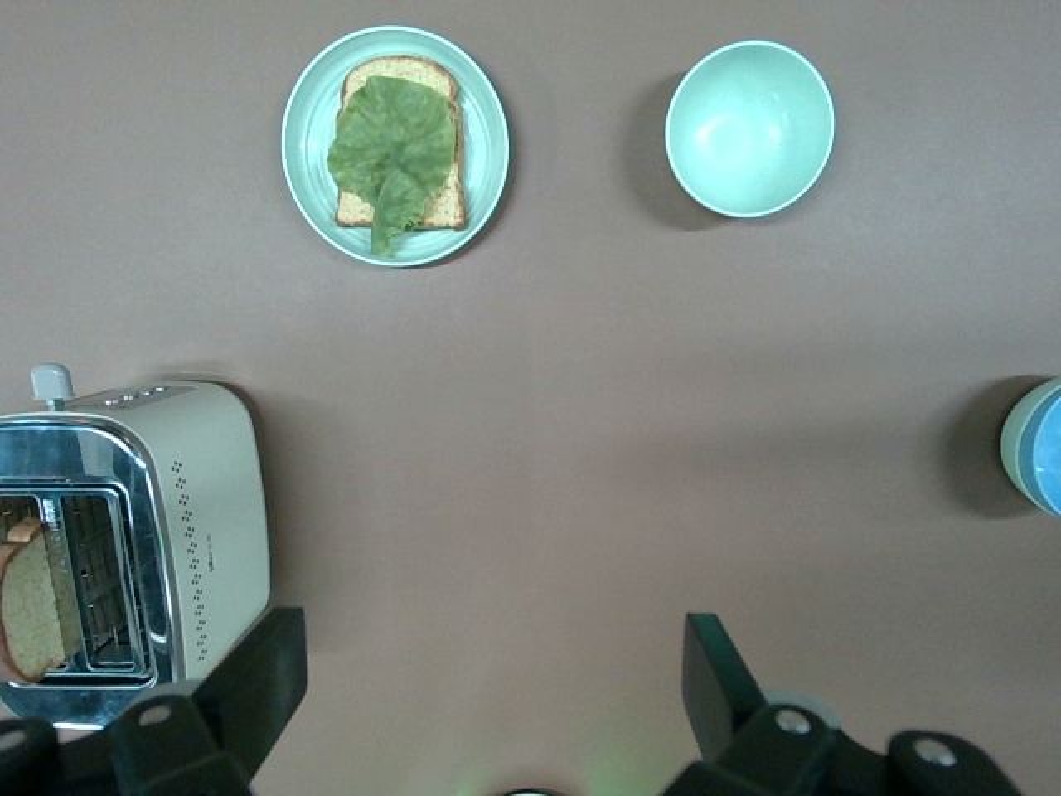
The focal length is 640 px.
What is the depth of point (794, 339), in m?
0.598
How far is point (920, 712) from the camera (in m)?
0.662
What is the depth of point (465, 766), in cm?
69.4
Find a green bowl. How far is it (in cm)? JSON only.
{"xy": [1012, 446], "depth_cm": 56.9}
